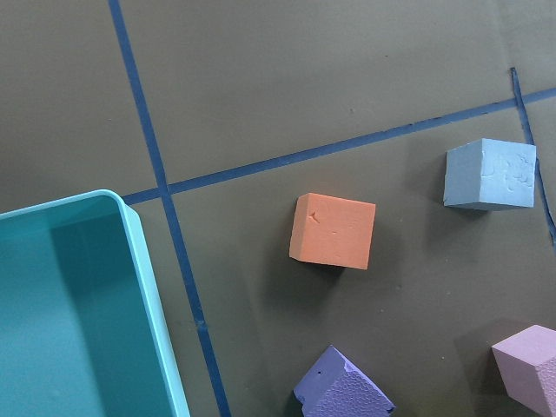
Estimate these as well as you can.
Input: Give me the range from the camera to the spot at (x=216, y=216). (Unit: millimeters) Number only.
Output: 398
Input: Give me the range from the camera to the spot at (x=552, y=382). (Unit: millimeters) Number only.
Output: 381
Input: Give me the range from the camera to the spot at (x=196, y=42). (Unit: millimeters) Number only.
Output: 401
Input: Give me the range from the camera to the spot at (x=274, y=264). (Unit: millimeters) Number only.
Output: 406
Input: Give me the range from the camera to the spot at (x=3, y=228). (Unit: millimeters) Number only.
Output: 315
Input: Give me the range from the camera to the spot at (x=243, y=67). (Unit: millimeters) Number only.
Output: 407
